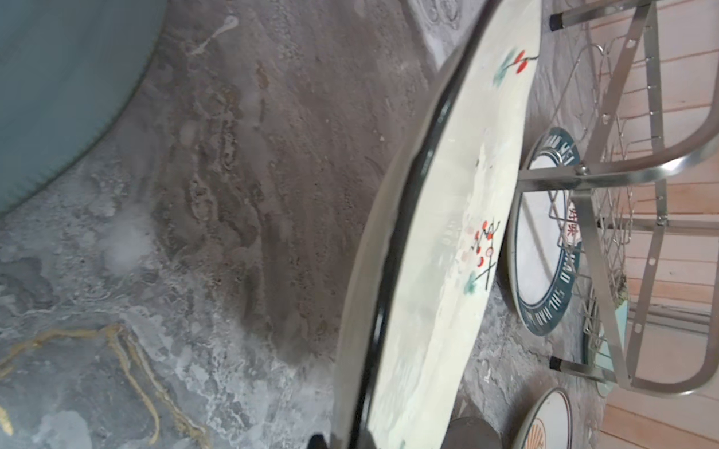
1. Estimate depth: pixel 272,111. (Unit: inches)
7.3
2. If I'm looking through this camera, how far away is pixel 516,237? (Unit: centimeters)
37.5
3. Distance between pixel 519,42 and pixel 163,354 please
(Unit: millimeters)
167
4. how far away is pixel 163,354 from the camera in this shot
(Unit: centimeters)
15.5
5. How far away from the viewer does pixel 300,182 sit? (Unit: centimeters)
20.0
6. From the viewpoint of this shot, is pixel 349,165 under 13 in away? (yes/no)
yes
